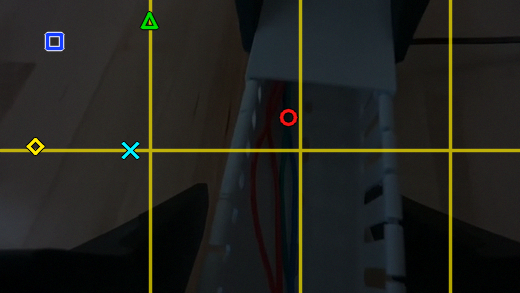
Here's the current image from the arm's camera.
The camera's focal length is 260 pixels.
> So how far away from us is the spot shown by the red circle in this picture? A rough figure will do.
15 cm
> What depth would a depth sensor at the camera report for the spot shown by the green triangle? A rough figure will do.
18 cm
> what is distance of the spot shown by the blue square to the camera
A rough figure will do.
18 cm
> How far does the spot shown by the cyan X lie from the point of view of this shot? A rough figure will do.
15 cm
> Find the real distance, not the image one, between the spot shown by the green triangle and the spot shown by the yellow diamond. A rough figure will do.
11 cm
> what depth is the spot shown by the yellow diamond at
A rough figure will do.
15 cm
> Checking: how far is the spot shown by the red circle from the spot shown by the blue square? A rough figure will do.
17 cm
